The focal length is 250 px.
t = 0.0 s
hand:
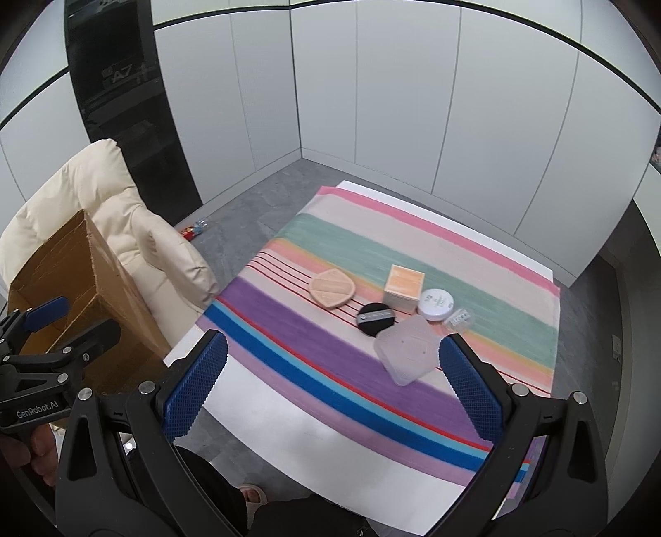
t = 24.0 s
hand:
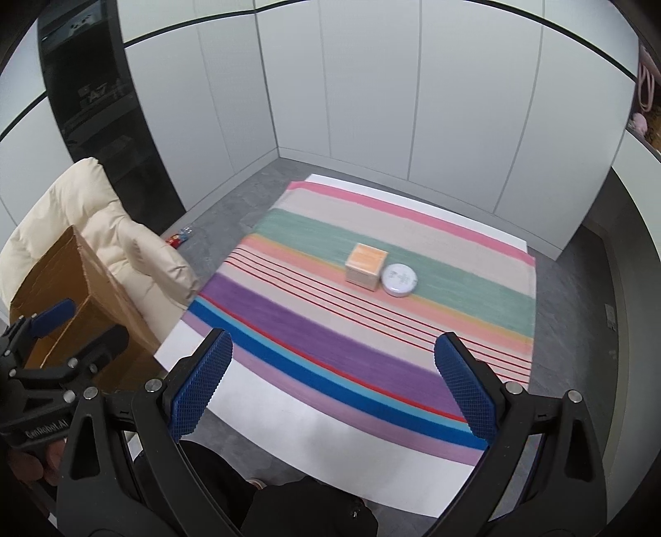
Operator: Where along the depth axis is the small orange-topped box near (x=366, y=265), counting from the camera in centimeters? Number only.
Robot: 37.6
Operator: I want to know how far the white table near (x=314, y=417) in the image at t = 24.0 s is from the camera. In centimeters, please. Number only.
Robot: 28.3
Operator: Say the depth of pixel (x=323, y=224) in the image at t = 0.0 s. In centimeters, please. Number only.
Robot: 49.8
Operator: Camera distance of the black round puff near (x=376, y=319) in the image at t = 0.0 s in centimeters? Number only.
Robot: 35.0
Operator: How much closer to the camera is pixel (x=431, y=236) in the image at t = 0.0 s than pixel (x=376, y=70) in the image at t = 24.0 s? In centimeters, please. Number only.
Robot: 39.7
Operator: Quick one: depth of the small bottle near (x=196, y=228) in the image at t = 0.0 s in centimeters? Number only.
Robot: 114.5
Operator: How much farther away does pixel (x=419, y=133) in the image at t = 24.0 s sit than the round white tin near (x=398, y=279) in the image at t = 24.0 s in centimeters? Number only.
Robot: 60.6
